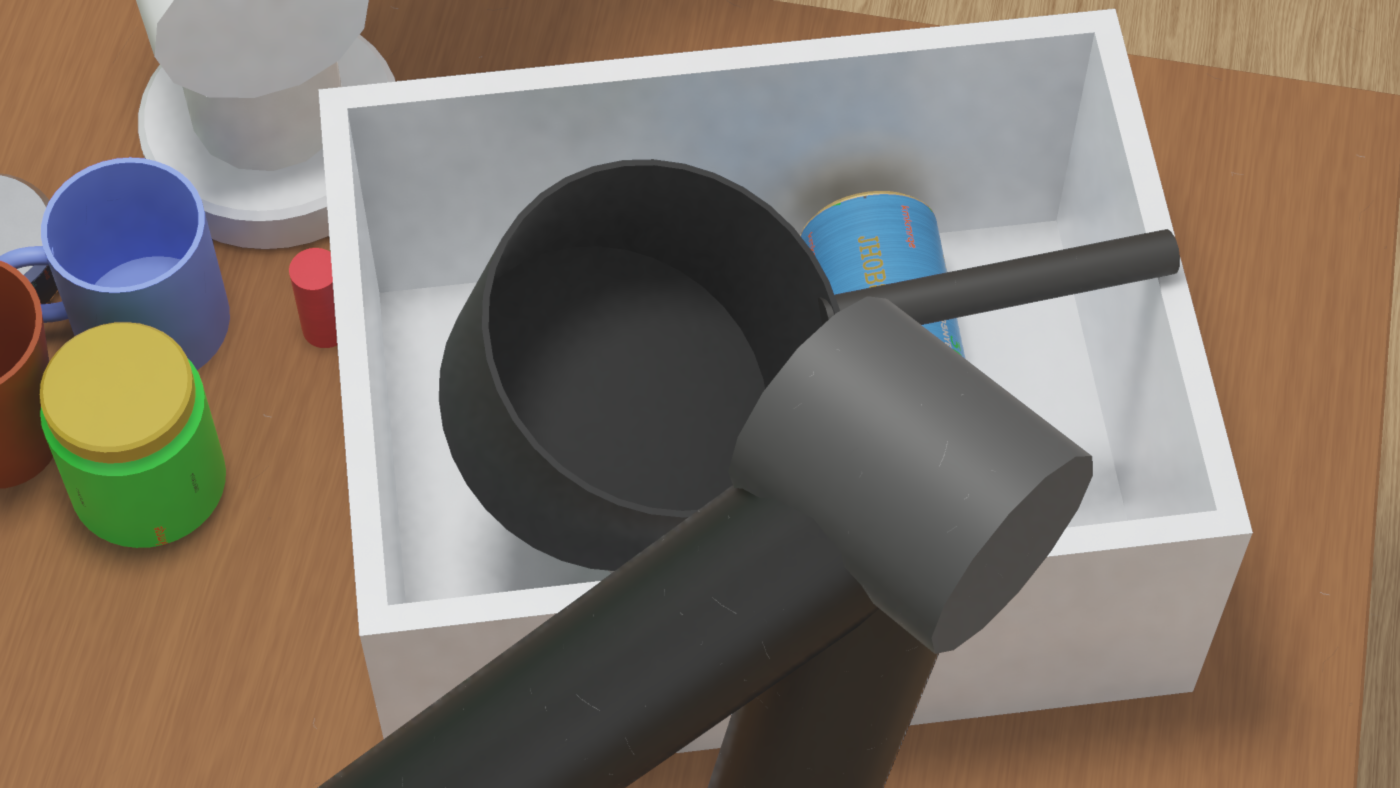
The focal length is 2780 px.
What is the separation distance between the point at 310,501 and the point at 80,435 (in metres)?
0.143

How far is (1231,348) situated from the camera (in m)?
1.494

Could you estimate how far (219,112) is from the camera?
1.468 m

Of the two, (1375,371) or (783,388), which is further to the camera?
(1375,371)

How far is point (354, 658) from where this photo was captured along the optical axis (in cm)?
139.8

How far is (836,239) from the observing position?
144.4 cm

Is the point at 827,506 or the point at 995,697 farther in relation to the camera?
the point at 995,697

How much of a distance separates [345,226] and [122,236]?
0.219 m

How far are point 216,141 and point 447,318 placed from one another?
0.157 meters

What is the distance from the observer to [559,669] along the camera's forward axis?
0.853 metres

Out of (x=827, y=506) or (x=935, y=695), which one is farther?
(x=935, y=695)

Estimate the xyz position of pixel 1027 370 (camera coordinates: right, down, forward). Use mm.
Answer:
(175, -13, 1482)

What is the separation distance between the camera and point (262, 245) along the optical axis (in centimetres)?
151.6

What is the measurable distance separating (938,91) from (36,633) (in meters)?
0.534

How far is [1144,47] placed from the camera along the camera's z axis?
2.354 m

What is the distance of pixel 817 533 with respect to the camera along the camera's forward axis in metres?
0.817

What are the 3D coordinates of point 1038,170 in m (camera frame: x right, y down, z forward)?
(0.181, -0.120, 1.487)
